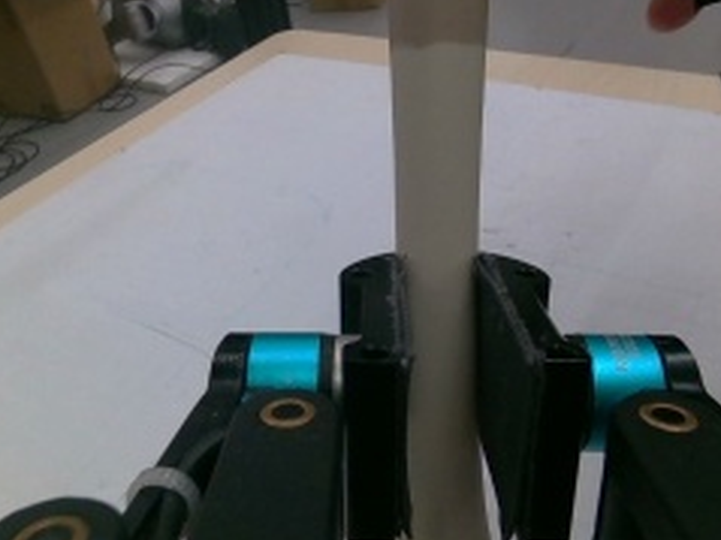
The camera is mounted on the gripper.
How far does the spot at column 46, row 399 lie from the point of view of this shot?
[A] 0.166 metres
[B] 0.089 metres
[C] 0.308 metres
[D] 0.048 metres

C

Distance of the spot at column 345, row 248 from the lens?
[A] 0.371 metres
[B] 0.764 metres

A

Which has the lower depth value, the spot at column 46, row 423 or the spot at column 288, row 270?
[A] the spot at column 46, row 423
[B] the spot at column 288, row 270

A

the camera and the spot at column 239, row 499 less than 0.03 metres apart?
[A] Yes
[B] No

B

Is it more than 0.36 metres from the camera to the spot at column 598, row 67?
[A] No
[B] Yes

B

